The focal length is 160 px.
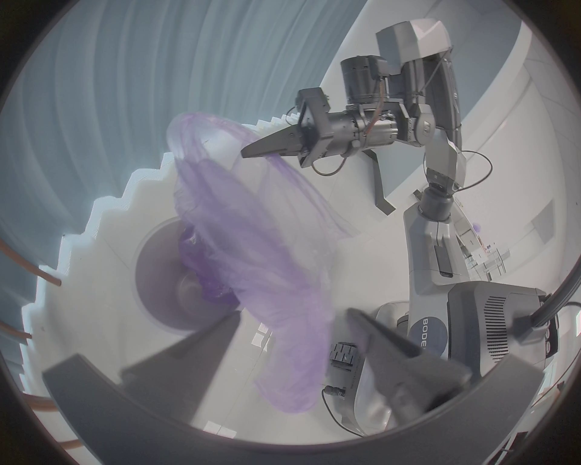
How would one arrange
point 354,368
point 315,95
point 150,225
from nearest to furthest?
point 315,95, point 354,368, point 150,225

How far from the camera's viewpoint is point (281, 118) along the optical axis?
135.3 cm

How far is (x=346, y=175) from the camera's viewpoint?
1201 mm

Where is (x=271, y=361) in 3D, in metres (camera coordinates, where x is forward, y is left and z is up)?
(0.394, 0.055, -0.389)

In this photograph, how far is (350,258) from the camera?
0.73 metres

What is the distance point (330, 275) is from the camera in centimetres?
61.8

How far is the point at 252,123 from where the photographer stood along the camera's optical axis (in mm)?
1046

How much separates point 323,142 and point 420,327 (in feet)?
0.99

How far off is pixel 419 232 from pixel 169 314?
59.9cm

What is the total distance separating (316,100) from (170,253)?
40.3cm

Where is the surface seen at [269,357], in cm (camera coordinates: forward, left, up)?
(39.8, 6.1, -37.9)

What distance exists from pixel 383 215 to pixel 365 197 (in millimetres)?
202

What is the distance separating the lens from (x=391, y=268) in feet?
2.69

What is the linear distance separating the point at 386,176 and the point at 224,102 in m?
1.32

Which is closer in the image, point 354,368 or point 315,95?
point 315,95

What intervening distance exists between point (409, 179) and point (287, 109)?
4.144 feet

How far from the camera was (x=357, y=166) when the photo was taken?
1424 millimetres

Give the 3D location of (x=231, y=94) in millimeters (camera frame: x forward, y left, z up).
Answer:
(683, 334, 793)

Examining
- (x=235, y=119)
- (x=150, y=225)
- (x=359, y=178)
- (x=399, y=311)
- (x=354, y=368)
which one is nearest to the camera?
(x=354, y=368)

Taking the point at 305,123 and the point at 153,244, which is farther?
the point at 153,244

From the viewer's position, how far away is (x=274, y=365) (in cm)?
38.7

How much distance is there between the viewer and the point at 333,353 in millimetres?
399

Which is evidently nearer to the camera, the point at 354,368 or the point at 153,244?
the point at 153,244
